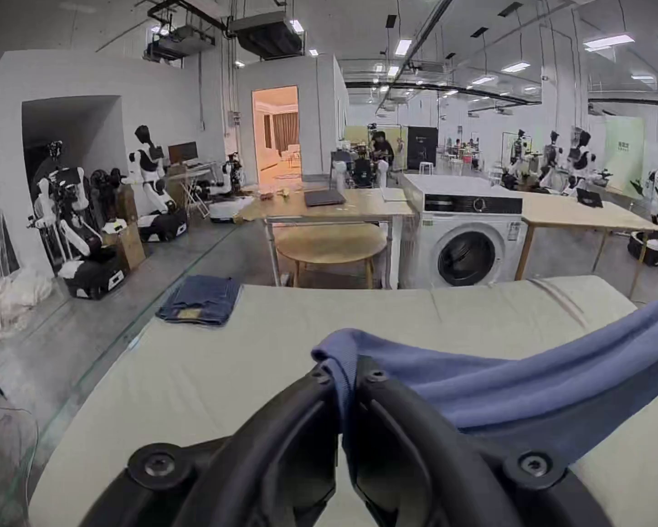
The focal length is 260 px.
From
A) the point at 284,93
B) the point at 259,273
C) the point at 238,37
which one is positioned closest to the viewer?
the point at 259,273

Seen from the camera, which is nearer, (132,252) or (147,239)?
(132,252)

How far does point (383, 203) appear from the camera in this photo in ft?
4.607

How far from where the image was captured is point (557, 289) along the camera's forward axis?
0.782 m

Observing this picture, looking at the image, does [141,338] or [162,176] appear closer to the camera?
[141,338]

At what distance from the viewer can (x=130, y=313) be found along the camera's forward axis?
1.696m

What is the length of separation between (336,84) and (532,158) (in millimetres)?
5078

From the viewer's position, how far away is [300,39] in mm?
4298

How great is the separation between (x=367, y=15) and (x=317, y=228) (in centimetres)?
769.2

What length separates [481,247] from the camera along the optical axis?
126.9 centimetres

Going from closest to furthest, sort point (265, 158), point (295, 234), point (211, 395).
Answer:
point (211, 395) < point (295, 234) < point (265, 158)

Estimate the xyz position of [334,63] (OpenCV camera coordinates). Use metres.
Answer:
(0.064, -4.479, 4.700)

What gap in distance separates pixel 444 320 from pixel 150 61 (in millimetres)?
5943

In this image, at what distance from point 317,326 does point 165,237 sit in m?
3.059

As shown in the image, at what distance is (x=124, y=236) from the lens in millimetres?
2175

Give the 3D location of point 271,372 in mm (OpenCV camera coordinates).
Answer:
(-147, 275, 615)

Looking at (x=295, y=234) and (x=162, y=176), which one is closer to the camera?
(x=295, y=234)

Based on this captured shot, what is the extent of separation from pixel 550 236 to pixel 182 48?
721.7cm

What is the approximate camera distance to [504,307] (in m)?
0.768

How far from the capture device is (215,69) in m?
4.227

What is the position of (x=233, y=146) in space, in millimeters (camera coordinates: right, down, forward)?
(-2239, -2651, 5318)

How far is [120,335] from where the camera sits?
1481mm

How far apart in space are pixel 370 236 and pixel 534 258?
2.017 metres
